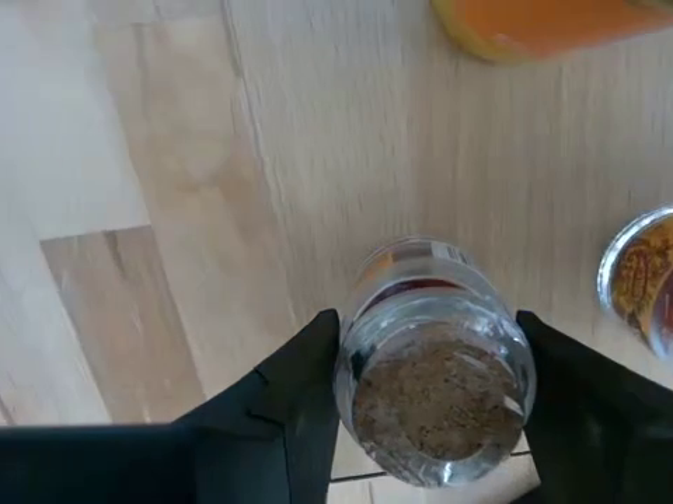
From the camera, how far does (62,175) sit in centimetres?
17.7

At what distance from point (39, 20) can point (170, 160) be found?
59 millimetres

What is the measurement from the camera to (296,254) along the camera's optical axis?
0.18 meters

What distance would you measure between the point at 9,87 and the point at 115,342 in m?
0.10

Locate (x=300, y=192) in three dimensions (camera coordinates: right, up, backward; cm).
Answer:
(-1.3, 2.2, -17.5)

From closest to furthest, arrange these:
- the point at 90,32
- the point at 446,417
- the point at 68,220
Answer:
the point at 446,417, the point at 90,32, the point at 68,220

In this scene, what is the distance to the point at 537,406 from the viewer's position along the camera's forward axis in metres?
0.08

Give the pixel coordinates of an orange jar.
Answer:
(558, 21)

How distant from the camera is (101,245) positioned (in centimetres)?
18.5

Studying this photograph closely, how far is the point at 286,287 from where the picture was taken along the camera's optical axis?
18.6cm

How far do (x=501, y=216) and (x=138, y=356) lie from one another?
159 mm

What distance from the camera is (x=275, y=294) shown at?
0.19m

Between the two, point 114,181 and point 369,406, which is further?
point 114,181

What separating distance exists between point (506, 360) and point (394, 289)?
29 millimetres

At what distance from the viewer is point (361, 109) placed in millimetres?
164

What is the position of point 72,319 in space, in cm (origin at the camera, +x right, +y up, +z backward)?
(-10.6, -2.8, -19.5)

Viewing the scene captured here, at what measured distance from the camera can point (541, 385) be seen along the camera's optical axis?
8.2 cm

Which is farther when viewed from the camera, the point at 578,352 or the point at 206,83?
the point at 206,83
